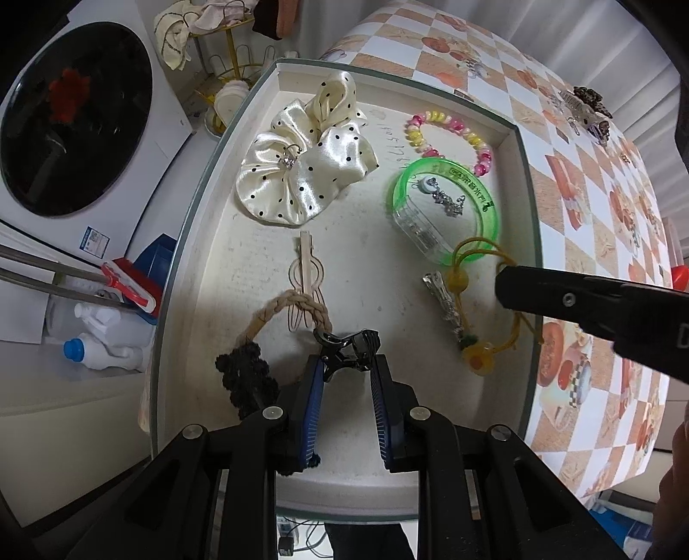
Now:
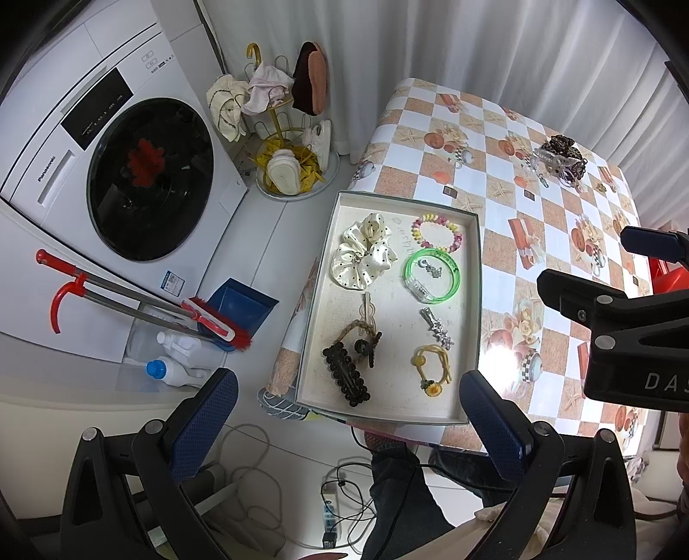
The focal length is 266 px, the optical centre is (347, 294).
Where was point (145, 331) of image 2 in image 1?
[65, 303]
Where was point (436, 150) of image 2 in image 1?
[439, 53]
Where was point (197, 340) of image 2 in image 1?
[116, 312]
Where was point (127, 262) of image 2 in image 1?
[37, 217]
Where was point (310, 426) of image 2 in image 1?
hidden
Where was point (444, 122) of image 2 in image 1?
[448, 34]
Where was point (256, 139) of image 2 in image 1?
[212, 80]
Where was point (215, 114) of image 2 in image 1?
[159, 38]
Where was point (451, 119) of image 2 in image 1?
[456, 35]
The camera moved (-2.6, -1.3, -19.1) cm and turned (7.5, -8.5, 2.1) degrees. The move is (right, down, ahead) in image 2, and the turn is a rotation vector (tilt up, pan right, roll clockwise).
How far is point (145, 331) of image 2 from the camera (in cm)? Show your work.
Match in image 1: (65, 303)
Lens distortion: too large to triangulate
Estimated depth ≈ 70.5 cm
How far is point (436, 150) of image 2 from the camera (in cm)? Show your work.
Match in image 1: (439, 53)
Lens distortion: too large to triangulate
Estimated depth ≈ 43.2 cm
